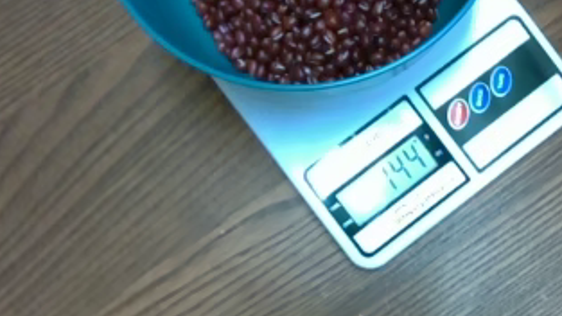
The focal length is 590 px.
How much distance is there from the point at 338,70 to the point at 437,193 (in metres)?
0.082

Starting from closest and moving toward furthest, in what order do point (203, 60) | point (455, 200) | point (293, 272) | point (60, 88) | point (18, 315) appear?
1. point (203, 60)
2. point (455, 200)
3. point (293, 272)
4. point (18, 315)
5. point (60, 88)

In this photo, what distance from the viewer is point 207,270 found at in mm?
322

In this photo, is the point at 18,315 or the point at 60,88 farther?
the point at 60,88

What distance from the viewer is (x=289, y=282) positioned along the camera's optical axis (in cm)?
31.2

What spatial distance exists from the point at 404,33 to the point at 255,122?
3.50 inches

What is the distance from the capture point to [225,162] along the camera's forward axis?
33.2 cm

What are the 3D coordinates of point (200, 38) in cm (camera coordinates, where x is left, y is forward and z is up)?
(3.6, 28.9, 5.5)

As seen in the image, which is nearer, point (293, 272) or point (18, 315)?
point (293, 272)

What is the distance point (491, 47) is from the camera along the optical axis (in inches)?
11.68

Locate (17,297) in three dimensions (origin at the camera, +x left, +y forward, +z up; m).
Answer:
(0.140, 0.338, -0.076)

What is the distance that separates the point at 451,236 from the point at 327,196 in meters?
0.070

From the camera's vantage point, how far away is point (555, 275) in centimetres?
28.7

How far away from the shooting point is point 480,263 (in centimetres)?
29.6

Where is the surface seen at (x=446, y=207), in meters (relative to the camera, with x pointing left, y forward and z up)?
(-0.085, 0.291, -0.025)

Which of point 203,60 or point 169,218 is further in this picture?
point 169,218

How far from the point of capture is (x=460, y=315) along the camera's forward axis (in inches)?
11.51

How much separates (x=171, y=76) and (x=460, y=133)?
16.5 centimetres

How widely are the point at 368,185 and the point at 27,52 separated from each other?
21.2cm

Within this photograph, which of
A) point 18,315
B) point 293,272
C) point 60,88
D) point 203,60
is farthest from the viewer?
point 60,88

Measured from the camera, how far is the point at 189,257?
0.325 m

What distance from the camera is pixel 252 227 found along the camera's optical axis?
32.2 centimetres

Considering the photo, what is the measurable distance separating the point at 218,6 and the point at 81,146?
0.118 m
